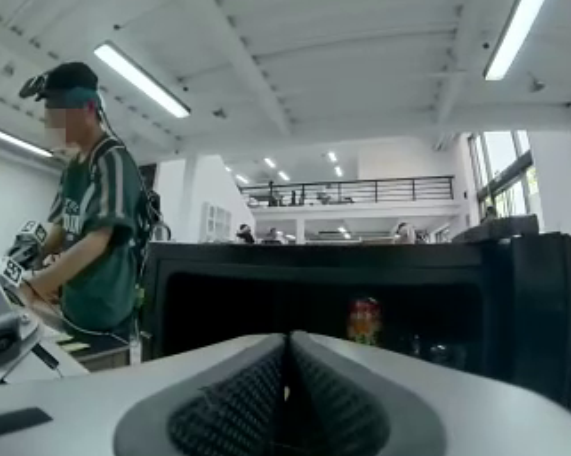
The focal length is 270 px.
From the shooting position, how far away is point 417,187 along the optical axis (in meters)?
4.894

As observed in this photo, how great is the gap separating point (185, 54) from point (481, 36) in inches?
110.92

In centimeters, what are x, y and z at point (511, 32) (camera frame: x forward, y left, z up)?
(126.7, -162.2, 134.1)

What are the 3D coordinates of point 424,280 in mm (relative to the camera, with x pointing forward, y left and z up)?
(210, -116, -46)

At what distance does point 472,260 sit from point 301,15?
2.379 m

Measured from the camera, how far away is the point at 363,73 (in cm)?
249.5

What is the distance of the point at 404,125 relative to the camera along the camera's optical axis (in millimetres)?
3141

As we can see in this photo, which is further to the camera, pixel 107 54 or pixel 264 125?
pixel 264 125

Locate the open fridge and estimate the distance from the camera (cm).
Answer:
(354, 312), 41.0 cm

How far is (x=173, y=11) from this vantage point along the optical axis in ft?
5.634

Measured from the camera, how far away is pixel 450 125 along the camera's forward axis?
9.685 ft

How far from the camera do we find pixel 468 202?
179.59 inches

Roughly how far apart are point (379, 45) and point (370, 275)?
2651 mm

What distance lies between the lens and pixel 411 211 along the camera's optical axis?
491.7 cm

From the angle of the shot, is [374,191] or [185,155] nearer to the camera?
[185,155]

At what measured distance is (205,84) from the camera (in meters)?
2.725

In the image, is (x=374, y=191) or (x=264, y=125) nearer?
(x=264, y=125)

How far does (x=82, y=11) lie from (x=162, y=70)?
1.008 metres
